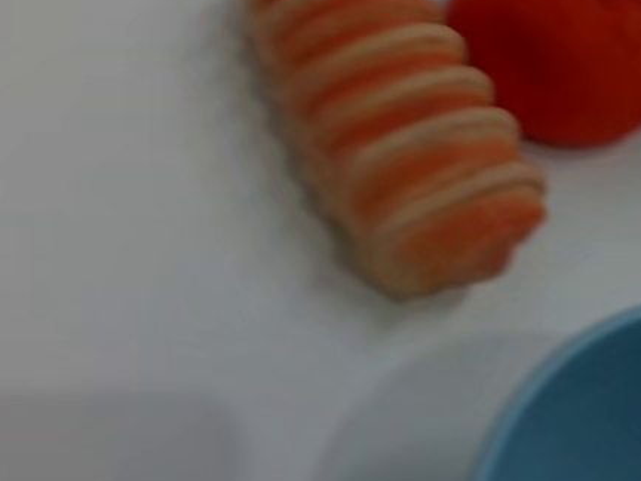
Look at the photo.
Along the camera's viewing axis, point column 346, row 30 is 278 mm out.
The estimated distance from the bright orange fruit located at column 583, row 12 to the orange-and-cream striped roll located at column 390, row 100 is 68 mm.
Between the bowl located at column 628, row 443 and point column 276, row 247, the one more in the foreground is the bowl located at column 628, row 443.
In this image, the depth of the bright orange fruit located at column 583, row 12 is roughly 280 mm.
